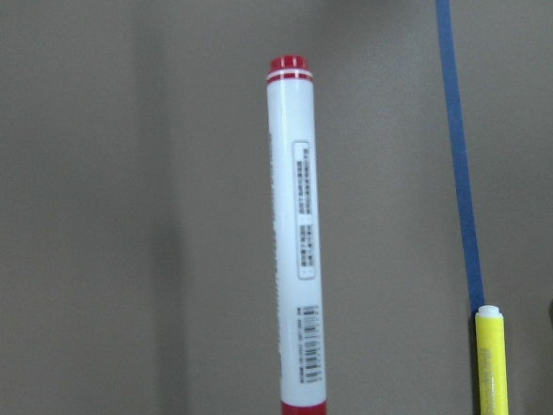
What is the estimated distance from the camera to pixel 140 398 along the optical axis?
0.24 meters

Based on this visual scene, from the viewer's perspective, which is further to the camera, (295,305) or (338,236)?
(338,236)

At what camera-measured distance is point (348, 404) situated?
0.838ft

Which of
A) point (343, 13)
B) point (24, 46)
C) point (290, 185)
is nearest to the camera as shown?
point (290, 185)

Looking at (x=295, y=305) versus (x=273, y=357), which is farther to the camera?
(x=273, y=357)

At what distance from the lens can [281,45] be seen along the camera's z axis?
0.27 meters

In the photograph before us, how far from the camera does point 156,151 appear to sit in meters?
0.26

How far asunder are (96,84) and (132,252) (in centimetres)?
10.0

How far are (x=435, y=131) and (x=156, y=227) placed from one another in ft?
0.60

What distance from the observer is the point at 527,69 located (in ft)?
0.97

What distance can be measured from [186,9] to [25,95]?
10.7cm

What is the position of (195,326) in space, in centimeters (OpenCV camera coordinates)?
(-4.7, 6.8, 24.8)

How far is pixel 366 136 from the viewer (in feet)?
0.90

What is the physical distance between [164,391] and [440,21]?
0.943 feet

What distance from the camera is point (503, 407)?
25.5 centimetres

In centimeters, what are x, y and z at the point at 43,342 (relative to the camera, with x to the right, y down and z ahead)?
(-12.8, 7.4, 23.6)

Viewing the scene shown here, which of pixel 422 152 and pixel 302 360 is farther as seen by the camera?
pixel 422 152

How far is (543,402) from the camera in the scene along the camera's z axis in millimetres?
274

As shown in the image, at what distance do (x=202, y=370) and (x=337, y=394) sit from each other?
8.0cm

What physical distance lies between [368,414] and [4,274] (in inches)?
8.75

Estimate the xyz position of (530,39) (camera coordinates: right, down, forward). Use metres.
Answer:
(0.173, -0.114, 0.300)

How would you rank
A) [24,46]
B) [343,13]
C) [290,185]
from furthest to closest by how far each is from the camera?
1. [343,13]
2. [24,46]
3. [290,185]

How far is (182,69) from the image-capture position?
262mm
